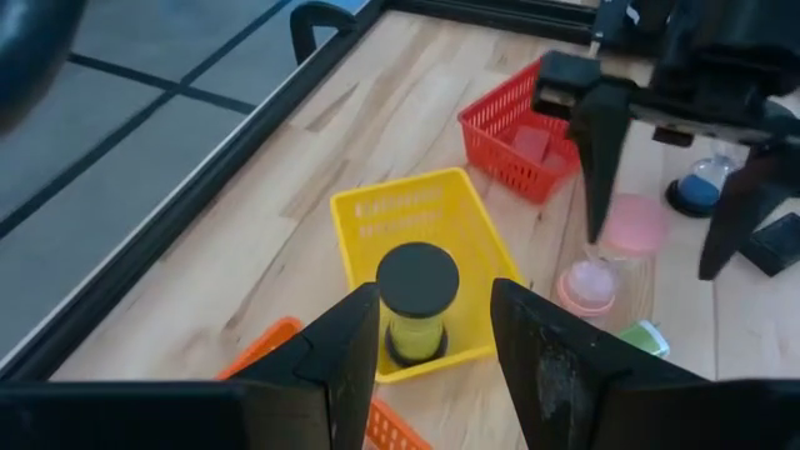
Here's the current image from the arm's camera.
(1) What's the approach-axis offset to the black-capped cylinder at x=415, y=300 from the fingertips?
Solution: 9.4 cm
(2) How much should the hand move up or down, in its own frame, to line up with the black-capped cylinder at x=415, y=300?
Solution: down: 5.4 cm
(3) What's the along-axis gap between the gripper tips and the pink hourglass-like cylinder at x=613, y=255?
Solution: 14.4 cm
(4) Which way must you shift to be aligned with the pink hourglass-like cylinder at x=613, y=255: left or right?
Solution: right
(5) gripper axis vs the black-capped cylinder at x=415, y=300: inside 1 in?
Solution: no
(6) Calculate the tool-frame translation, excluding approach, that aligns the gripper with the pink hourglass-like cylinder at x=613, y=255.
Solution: right: 12.6 cm, then down: 5.0 cm
